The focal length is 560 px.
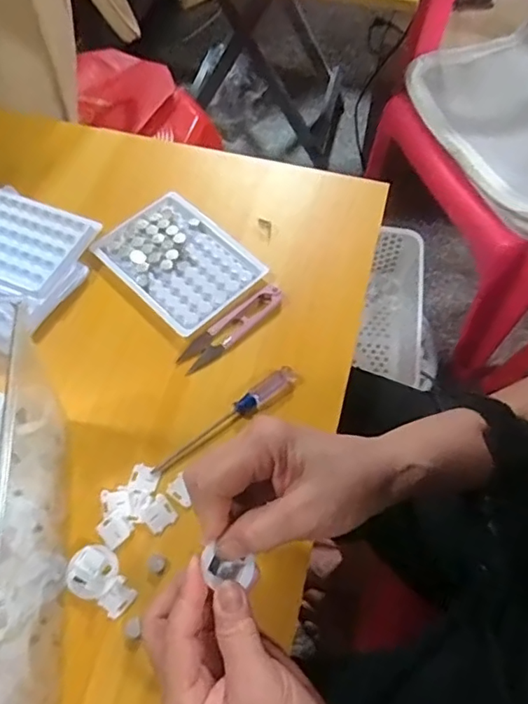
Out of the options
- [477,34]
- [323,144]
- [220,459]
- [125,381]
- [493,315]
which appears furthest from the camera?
[323,144]

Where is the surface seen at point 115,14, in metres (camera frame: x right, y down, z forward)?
(-0.158, -0.359, 0.591)

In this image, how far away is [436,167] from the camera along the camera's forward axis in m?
0.855

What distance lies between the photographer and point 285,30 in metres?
1.391

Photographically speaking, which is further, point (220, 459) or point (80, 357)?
point (80, 357)

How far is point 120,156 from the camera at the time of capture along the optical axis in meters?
0.550

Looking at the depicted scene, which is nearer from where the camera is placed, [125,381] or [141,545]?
[141,545]

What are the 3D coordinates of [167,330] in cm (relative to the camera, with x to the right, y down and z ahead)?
(-7.9, -1.7, 45.0)

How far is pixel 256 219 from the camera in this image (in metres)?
0.505

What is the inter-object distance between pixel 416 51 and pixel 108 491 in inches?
38.28

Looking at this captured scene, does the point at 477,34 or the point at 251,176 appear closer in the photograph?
the point at 251,176

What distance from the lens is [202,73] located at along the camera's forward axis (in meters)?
1.348

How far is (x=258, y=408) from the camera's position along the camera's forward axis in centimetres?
42.3

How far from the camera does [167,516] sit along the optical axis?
382mm

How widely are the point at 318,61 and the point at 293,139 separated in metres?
0.174

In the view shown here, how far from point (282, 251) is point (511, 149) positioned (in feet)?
1.908

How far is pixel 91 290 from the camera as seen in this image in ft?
1.546

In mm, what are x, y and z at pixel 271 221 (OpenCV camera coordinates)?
(7, -118, 504)

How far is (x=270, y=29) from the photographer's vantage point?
1.406m

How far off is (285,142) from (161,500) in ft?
3.672

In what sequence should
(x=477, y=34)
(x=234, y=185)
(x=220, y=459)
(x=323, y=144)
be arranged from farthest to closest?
(x=323, y=144) → (x=477, y=34) → (x=234, y=185) → (x=220, y=459)

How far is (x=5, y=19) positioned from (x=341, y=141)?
95.5 cm

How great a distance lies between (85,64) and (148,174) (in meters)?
0.291
